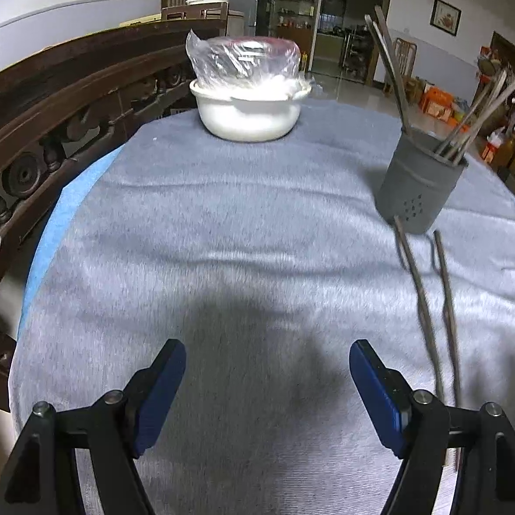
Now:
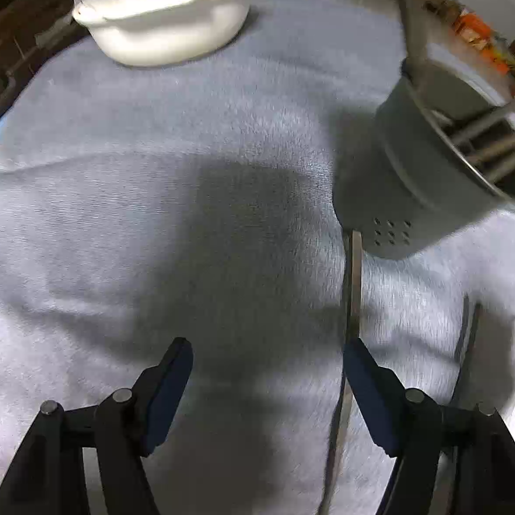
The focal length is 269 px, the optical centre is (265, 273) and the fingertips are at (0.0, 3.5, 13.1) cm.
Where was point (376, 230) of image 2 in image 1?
[405, 209]
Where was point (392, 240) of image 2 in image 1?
[414, 212]
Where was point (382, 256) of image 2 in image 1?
[410, 231]
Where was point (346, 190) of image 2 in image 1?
[384, 197]
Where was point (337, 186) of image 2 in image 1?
[377, 201]
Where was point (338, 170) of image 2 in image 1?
[376, 195]
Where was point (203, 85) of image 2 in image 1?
[284, 154]
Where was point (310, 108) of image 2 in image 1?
[350, 168]
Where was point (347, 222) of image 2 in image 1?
[388, 213]
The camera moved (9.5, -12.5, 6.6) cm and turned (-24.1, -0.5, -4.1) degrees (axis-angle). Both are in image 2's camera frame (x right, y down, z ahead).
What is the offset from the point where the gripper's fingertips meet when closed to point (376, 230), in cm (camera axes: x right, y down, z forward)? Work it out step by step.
Same point in image 1: (405, 209)
Lens distortion: too large to triangulate
Depth ≈ 13.1 cm
Right of the camera ≈ 5.8 cm
Down from the camera ≈ -2.2 cm
From the fingertips = (right, down, depth) - fingertips = (5.8, -2.2, 13.1) - (0.0, 3.5, 13.1) = (5.8, -5.7, 0.0) cm
If I closed now, would that point be between the fingertips? no
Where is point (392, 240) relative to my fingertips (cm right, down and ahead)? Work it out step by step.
Same point in image 1: (414, 212)
Lens distortion: significant, but it mostly cancels in the depth
Without the rotation = (414, 212) rotated by (24.1, 0.5, 4.1) degrees = (458, 85)
Shift in y = 85 - 240 = -155 px
Pixels from centre = 85 - 273 = -188 px
Depth = (focal length * move down - pixels from centre * move ahead) / shift = (269 * (-12.5) - (-188) * 6.6) / (-155) = (-3362.5 - (-1240.8)) / (-155) = -2121.7 / (-155) = 13.7 cm
Right of the camera ≈ 7.1 cm
Down from the camera ≈ -1.8 cm
From the fingertips = (right, down, depth) - fingertips = (7.1, -1.8, 13.7) - (0.0, 3.5, 13.1) = (7.1, -5.3, 0.6) cm
If I closed now, would that point be between the fingertips? no
